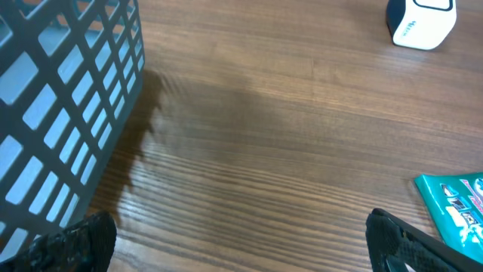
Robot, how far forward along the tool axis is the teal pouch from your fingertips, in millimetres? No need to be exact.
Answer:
About 153mm
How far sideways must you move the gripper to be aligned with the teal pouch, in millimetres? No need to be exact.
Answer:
243mm right
